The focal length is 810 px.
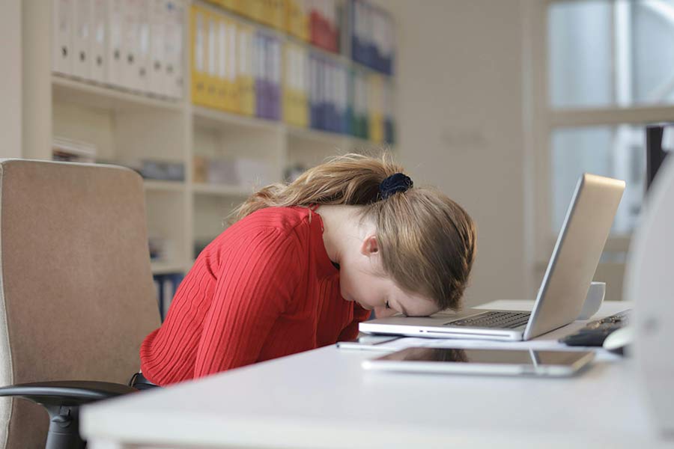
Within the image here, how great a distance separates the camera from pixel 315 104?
3.94 meters

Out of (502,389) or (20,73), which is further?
(20,73)

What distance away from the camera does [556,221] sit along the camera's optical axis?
488 centimetres

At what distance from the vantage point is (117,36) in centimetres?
262

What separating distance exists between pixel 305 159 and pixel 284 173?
50cm

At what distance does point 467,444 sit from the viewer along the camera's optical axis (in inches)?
21.0

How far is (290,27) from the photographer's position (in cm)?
372

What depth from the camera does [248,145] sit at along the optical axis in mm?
3672

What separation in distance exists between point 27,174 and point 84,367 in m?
0.36

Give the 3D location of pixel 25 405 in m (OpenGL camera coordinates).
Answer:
(-0.51, -0.30, -1.32)

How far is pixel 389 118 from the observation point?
15.8ft

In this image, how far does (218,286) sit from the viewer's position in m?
1.14

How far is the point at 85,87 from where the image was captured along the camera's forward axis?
2.51m

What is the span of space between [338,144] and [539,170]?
1.33 m

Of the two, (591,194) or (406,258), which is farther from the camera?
(406,258)

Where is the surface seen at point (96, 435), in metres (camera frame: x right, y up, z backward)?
(-0.18, -0.16, -0.61)

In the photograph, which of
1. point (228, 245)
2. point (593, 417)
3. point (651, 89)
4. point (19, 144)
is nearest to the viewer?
point (593, 417)

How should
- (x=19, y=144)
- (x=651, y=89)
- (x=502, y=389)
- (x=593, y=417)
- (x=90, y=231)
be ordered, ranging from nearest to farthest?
1. (x=593, y=417)
2. (x=502, y=389)
3. (x=90, y=231)
4. (x=19, y=144)
5. (x=651, y=89)

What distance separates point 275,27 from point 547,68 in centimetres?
198

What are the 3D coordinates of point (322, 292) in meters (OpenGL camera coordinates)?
(-0.03, -0.12, -1.45)

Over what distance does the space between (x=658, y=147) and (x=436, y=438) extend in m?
1.05

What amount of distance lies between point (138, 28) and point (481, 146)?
2.57m

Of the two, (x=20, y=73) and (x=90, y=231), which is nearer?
(x=90, y=231)
